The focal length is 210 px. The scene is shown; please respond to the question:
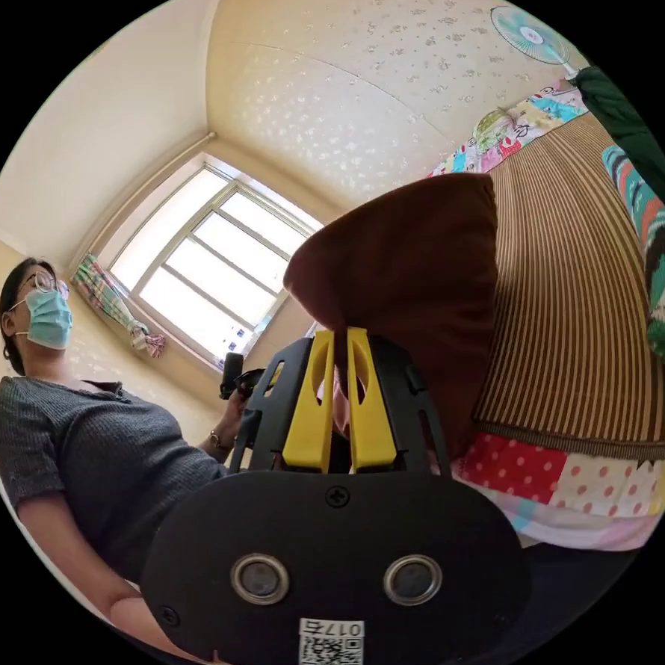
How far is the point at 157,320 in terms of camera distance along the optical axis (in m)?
1.490

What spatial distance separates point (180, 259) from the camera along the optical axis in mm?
1617

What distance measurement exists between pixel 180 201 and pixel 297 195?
1.268 m

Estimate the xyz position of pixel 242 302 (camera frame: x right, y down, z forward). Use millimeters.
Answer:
(-781, -257, 1725)

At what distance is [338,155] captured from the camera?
1.288 meters

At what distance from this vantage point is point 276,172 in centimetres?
168.5

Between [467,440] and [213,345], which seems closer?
[467,440]

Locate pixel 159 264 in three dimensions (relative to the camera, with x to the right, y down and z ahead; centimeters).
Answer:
(-163.8, -64.9, 154.0)

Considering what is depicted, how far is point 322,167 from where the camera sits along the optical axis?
1.469 m

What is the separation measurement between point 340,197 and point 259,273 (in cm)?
100.6

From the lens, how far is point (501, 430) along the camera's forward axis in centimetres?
13.9

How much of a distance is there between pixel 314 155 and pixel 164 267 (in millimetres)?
1668

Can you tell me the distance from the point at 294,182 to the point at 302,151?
1.227ft

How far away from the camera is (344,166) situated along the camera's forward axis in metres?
1.360

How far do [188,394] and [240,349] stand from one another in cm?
57.8

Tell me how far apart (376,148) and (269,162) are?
113.8cm

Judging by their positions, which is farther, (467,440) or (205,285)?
(205,285)

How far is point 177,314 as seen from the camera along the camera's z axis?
61.69 inches

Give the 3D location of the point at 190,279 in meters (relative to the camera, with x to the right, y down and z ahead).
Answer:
(-1.284, -0.486, 1.630)

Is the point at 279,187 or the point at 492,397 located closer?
the point at 492,397

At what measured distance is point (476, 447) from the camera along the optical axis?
0.508ft
